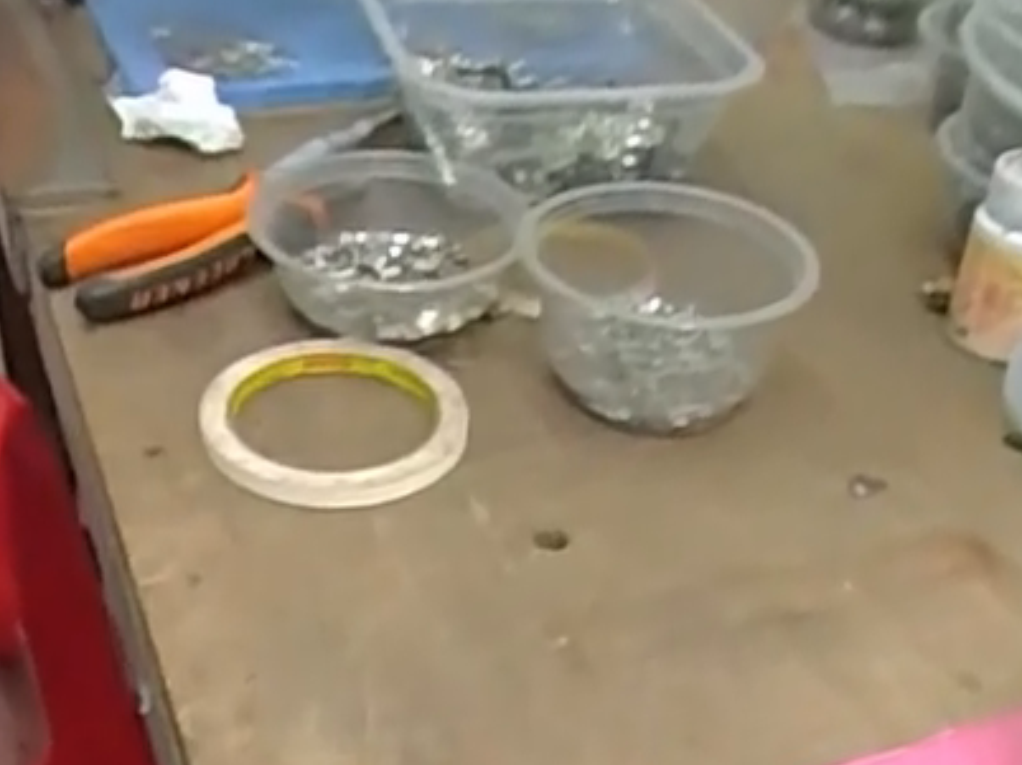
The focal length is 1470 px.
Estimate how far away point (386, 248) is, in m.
0.616
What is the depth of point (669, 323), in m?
0.565
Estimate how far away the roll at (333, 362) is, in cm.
56.0
